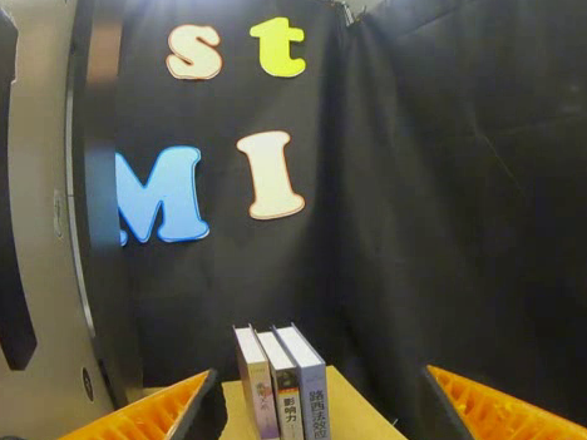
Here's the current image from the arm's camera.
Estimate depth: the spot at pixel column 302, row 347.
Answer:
roughly 21.7 inches
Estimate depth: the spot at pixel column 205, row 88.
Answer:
roughly 42.9 inches
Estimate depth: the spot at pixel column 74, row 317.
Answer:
roughly 14.0 inches
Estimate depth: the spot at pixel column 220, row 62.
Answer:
roughly 43.9 inches
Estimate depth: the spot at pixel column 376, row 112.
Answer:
roughly 43.0 inches
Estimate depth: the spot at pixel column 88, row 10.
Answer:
roughly 13.6 inches
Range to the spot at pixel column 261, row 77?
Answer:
roughly 45.4 inches
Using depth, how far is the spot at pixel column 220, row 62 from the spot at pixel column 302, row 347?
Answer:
roughly 38.4 inches
